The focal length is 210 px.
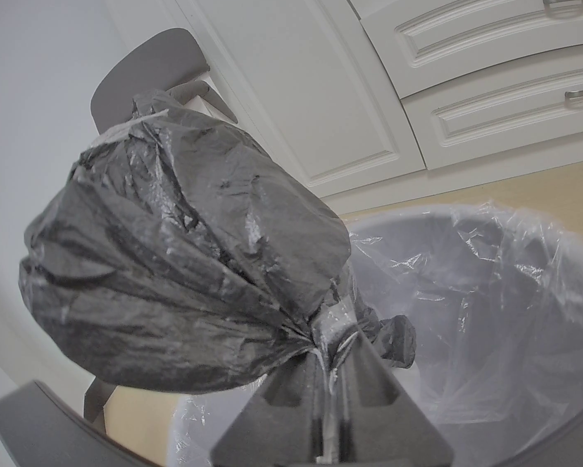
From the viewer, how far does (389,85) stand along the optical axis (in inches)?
13.75

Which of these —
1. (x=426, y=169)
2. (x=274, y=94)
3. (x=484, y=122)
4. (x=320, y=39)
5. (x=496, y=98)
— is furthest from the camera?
(x=274, y=94)

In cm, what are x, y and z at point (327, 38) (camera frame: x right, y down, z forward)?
(6.1, -40.8, 34.0)

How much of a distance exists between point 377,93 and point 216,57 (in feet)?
1.557

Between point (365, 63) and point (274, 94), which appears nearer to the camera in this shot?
point (365, 63)

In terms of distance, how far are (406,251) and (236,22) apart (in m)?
0.644

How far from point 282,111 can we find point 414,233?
529mm

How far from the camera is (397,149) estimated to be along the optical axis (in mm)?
440

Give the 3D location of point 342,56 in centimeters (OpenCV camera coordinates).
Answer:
(9.6, -37.2, 35.5)

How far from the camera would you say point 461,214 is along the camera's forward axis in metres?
0.094

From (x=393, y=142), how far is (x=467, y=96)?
194 millimetres

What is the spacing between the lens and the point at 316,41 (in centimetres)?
35.5

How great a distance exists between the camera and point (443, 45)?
234mm

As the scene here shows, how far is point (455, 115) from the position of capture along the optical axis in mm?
315

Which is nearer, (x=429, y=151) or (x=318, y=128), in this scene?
(x=429, y=151)

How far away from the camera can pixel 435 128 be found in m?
0.357

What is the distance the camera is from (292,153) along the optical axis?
0.610 m

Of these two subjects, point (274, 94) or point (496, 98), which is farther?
point (274, 94)

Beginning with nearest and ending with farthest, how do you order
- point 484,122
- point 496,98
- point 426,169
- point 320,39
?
point 496,98 < point 484,122 < point 320,39 < point 426,169

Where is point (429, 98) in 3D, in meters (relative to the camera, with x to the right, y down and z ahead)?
(0.271, -0.270, 0.322)

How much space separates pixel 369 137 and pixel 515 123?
332mm

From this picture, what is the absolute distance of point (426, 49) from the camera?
0.256 meters

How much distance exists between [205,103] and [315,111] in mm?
338
